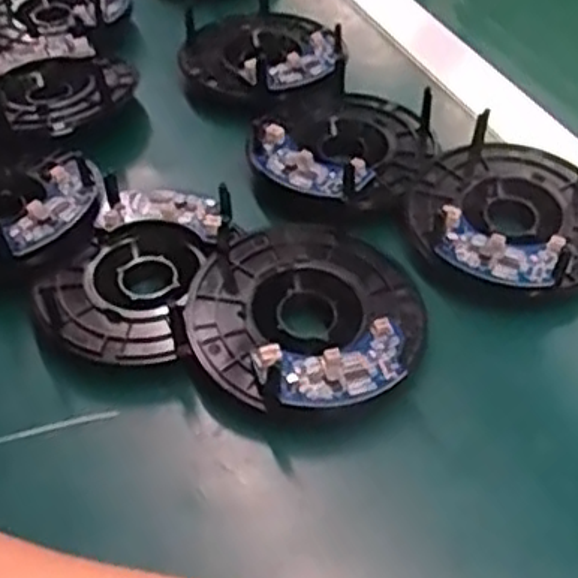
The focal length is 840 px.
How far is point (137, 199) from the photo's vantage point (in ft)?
1.35

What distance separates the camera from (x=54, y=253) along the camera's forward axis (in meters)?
0.39

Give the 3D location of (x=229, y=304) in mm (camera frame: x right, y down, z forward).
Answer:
(-26, 7, 370)

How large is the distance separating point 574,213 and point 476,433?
141 mm

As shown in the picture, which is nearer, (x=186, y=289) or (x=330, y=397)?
(x=330, y=397)

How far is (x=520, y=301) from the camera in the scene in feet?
1.33

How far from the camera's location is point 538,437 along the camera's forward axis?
33.8 centimetres

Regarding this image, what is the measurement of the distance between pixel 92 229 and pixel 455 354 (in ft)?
0.59

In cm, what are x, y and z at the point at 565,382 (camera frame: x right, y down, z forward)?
(11.9, 4.0, 36.1)

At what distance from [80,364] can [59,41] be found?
0.26 m

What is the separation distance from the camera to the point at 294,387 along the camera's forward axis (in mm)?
333

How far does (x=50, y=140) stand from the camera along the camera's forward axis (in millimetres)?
453

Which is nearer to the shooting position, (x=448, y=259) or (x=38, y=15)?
(x=448, y=259)

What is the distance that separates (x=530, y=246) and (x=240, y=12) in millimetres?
283

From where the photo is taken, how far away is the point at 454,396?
34.7 centimetres

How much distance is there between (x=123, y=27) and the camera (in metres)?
0.56

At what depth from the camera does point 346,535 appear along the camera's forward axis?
314 mm

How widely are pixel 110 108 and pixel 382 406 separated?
0.24m

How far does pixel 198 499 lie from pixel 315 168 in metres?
0.19

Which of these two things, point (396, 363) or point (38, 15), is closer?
point (396, 363)

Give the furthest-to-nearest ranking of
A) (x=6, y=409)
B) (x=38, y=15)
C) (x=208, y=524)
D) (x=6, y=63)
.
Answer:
(x=38, y=15) > (x=6, y=63) > (x=6, y=409) > (x=208, y=524)

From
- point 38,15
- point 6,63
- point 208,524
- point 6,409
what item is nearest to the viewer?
point 208,524

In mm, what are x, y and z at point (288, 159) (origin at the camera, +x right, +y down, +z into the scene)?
(0, -66, 433)
